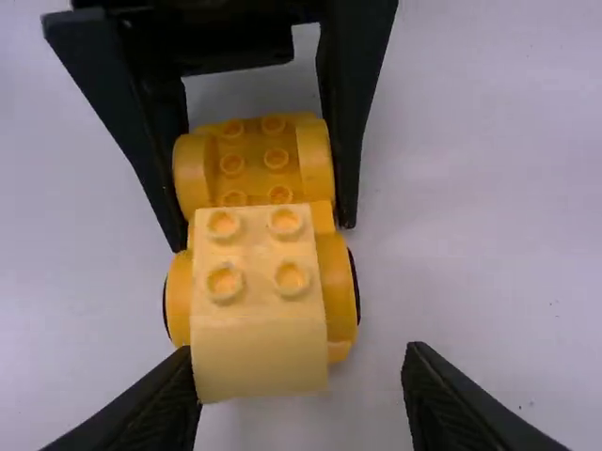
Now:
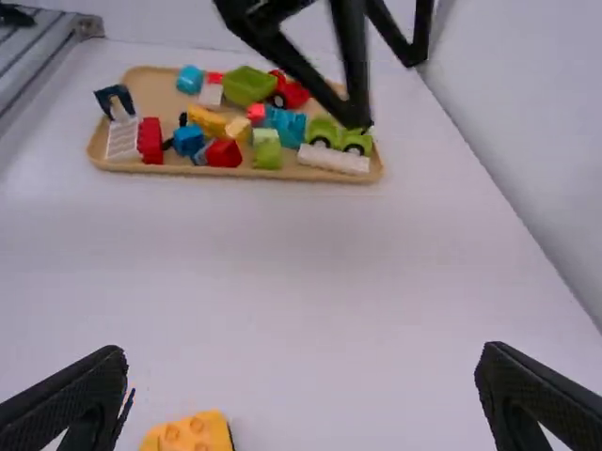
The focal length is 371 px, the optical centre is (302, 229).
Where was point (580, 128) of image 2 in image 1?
out of view
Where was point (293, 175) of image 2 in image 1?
out of view
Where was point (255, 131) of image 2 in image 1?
out of view
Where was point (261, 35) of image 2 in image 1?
moved
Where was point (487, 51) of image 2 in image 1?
out of view
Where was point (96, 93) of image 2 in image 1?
out of view
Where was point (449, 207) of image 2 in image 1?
out of view
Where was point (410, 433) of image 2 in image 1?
out of view
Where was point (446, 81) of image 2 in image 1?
out of view
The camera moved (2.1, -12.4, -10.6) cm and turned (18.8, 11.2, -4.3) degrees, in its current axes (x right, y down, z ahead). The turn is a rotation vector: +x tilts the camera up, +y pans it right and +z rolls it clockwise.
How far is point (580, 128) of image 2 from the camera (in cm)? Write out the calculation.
In image 1: out of view, so can't triangulate
Depth by eye ≈ 43.6 cm
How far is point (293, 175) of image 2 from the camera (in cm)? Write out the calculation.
In image 1: out of view, so can't triangulate
Depth by eye ≈ 46.8 cm
